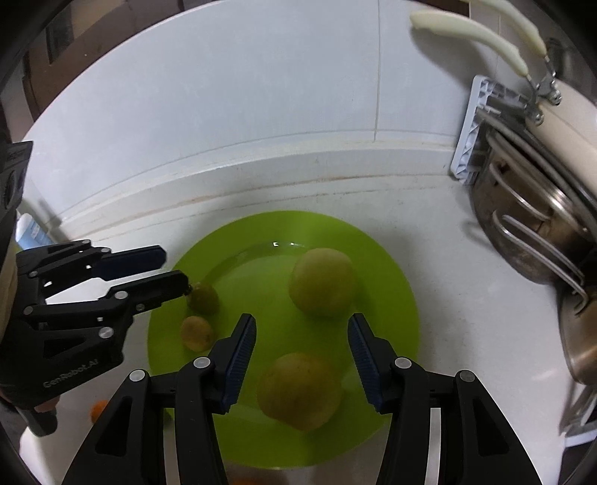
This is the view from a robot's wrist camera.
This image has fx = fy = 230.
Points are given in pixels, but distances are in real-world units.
The distance from the spot at pixel 233,205 to the spot at pixel 450,252 is 256mm.
The range from the camera to the spot at pixel 450,252 is 204mm.
Looking at the spot at pixel 277,263 and the spot at pixel 293,331, the camera sits closer to the spot at pixel 293,331.
The nearer to the camera, of the spot at pixel 360,363 and the spot at pixel 240,118, is the spot at pixel 360,363.
From the look of it, the spot at pixel 233,205 is 271mm from the camera.
The spot at pixel 130,218 appears at a camera distance of 282mm.
The real-world distance between the spot at pixel 360,363 and the spot at pixel 277,263 is approximately 131mm.
